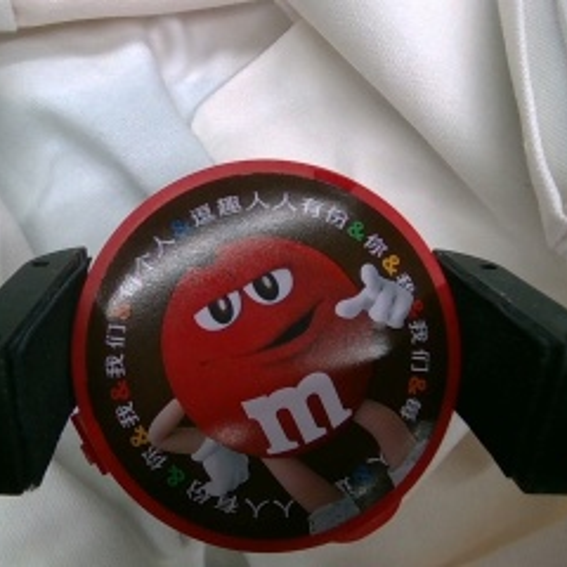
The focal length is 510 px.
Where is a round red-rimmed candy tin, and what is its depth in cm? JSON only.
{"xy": [268, 360], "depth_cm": 8.1}
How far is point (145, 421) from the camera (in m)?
0.080
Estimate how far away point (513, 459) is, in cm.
7.7
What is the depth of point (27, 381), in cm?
7.1
